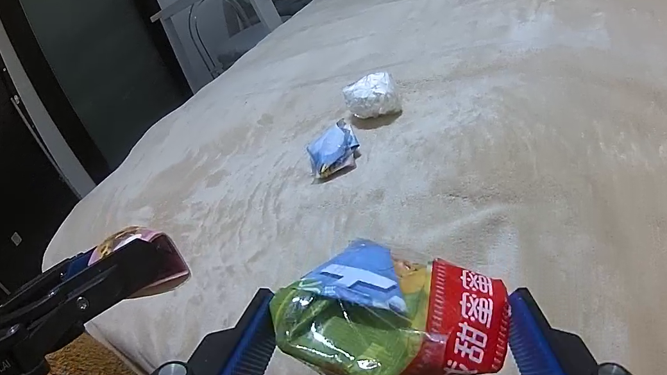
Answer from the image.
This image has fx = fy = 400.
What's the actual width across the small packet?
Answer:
Around 50 millimeters across.
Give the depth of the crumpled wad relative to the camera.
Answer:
The camera is 389 millimeters from the crumpled wad.
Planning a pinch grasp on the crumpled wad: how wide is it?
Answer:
Looks like 55 millimeters.
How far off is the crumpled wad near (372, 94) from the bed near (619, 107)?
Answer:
It's about 241 millimeters.
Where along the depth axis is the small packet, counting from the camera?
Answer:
I'd say 354 millimeters.
